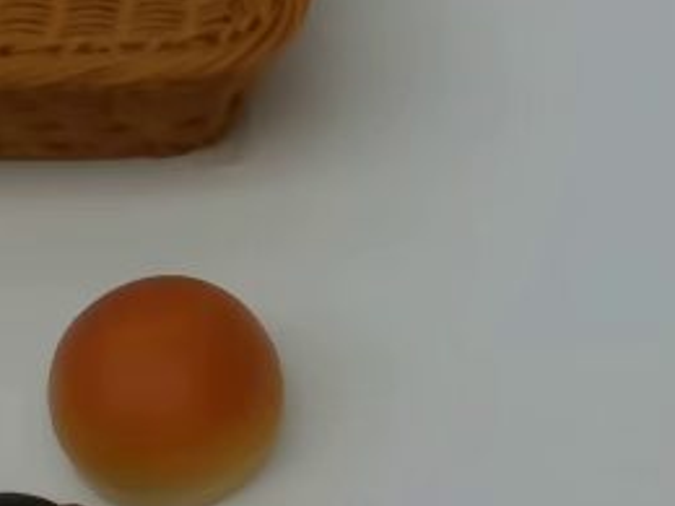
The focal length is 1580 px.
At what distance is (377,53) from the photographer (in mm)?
587

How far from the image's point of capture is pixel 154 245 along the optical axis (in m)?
0.521

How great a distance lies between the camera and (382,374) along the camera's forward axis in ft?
1.576

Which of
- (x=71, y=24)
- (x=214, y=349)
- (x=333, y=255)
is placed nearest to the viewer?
(x=214, y=349)

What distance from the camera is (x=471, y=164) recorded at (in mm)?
543

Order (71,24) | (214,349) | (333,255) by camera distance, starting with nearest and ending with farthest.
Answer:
(214,349) < (333,255) < (71,24)

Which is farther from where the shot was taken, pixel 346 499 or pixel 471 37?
pixel 471 37

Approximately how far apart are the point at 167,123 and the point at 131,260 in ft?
0.163

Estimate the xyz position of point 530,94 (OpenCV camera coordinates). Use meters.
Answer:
(0.069, -0.057, 0.566)

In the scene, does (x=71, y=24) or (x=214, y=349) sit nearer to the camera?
(x=214, y=349)

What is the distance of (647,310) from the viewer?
49.4 centimetres

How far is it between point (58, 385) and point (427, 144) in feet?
0.564

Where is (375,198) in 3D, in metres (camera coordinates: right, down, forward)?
(0.013, -0.018, 0.533)

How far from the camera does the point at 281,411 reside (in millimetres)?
458

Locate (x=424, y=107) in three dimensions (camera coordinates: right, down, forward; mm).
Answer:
(31, -52, 564)

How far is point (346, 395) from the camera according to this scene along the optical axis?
0.475m

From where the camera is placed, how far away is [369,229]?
52.3 cm

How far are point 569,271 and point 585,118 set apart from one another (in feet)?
0.241

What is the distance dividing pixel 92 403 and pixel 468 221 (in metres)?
0.154

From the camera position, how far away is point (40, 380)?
48.5cm

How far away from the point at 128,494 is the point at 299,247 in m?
0.114

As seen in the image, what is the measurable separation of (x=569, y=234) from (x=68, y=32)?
218mm

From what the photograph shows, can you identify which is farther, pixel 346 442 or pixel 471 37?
pixel 471 37
